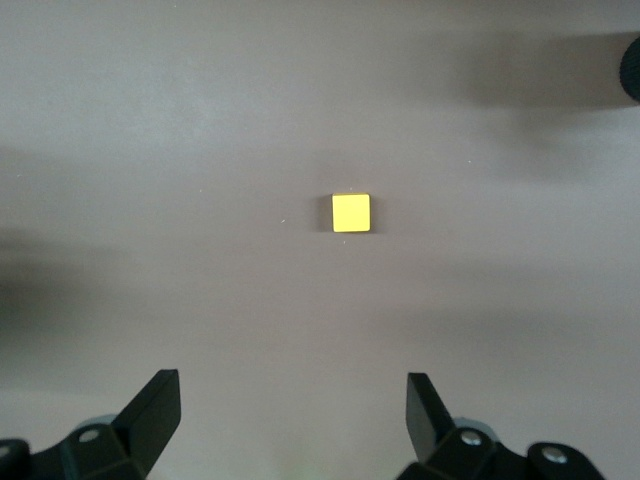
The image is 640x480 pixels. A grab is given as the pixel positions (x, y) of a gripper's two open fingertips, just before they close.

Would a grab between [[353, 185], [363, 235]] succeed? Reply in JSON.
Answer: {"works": true}

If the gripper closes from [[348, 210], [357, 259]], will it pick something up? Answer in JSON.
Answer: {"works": false, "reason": "finger_hits_object"}

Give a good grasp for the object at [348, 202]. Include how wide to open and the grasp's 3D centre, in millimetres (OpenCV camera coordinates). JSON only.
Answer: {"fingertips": [[327, 212], [374, 211]], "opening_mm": 69, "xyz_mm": [41, -43, 563]}

